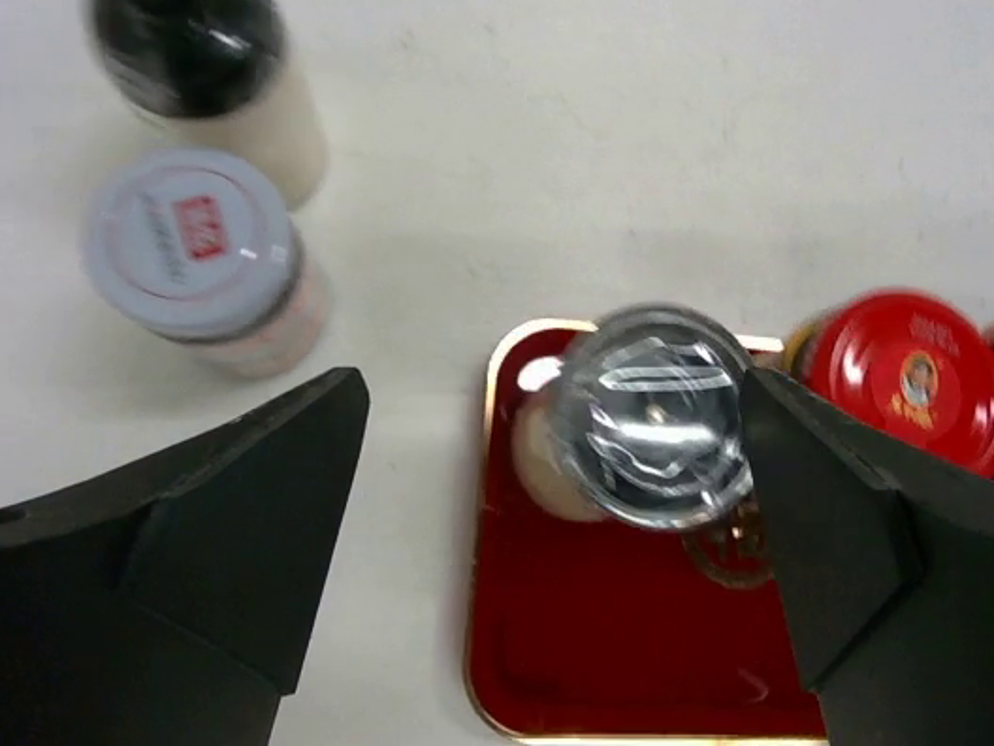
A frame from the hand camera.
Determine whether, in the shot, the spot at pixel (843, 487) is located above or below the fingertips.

below

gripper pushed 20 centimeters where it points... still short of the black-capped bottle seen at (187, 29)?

no

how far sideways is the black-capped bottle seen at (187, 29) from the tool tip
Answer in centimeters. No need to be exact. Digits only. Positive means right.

-12

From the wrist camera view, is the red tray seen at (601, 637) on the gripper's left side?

no

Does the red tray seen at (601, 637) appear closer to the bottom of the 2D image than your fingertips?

yes

